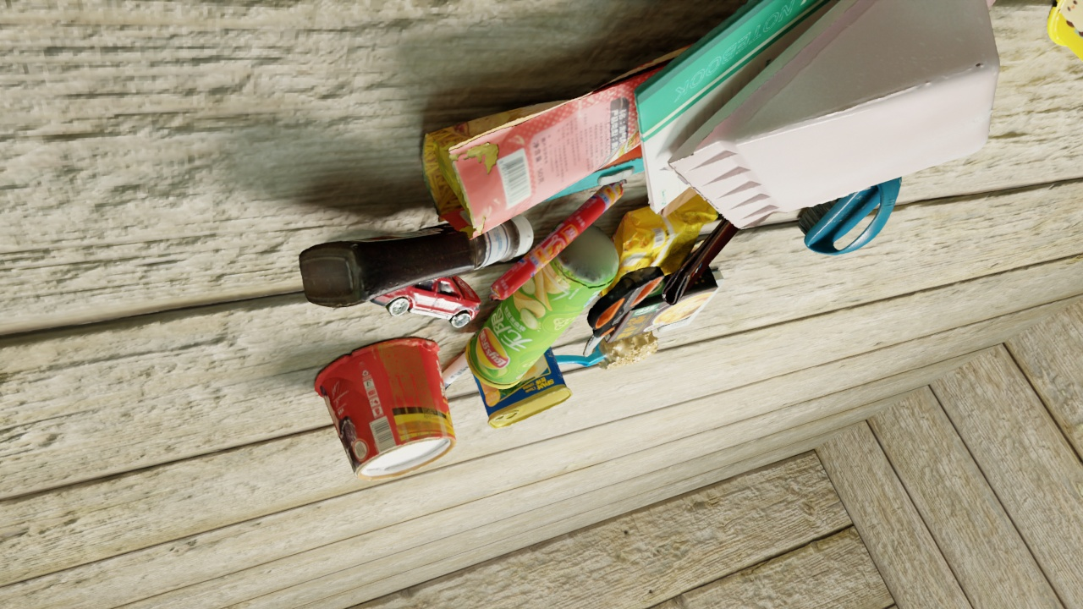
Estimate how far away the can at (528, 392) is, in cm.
90.6
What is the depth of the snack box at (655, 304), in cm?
88.5
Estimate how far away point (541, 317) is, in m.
0.72
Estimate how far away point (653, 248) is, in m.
0.73
